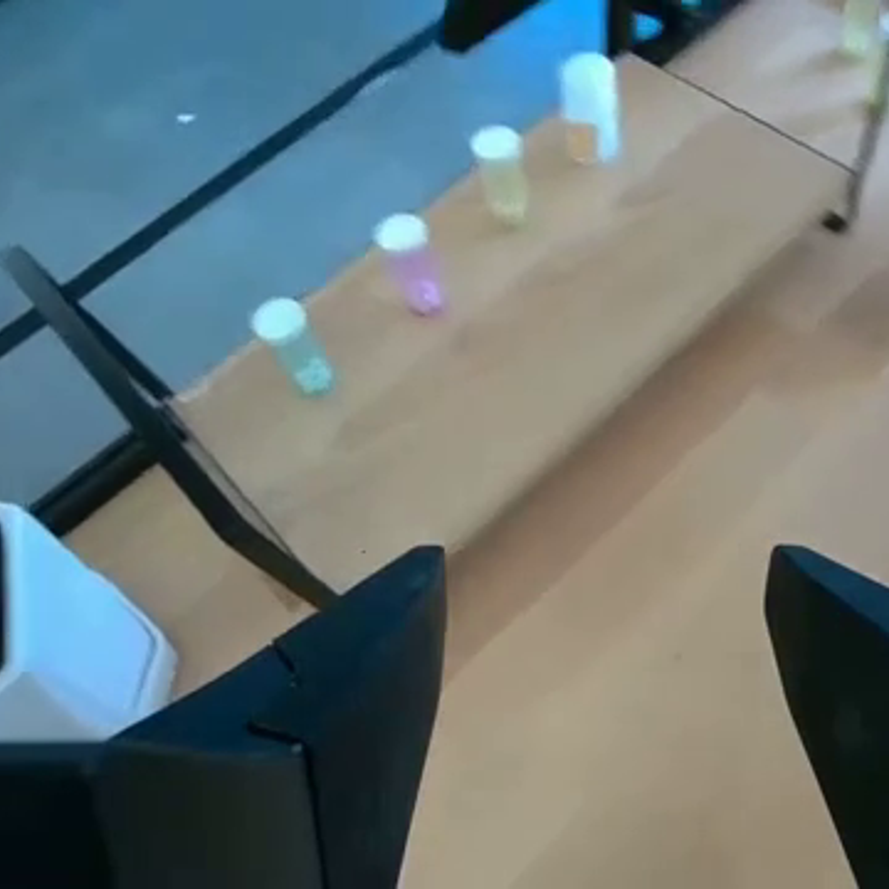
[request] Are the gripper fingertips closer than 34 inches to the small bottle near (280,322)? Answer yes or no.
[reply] yes
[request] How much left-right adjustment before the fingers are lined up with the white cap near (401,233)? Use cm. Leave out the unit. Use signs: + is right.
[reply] -8.3
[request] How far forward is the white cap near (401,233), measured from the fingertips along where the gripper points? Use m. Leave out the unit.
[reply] 0.357
